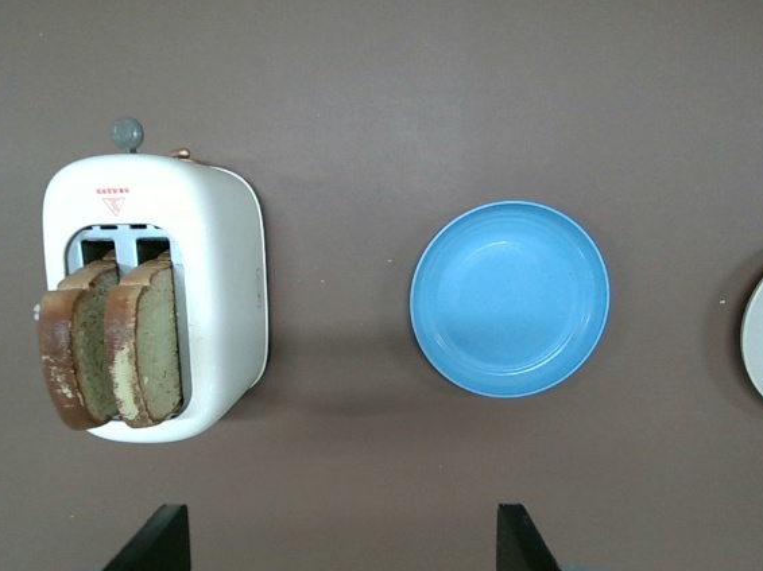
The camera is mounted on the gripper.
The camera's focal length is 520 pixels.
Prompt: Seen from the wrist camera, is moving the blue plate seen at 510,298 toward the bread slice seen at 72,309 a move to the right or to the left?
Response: left

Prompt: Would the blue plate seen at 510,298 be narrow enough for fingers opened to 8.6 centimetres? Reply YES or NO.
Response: NO.

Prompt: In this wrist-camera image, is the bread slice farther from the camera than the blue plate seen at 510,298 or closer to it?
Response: closer

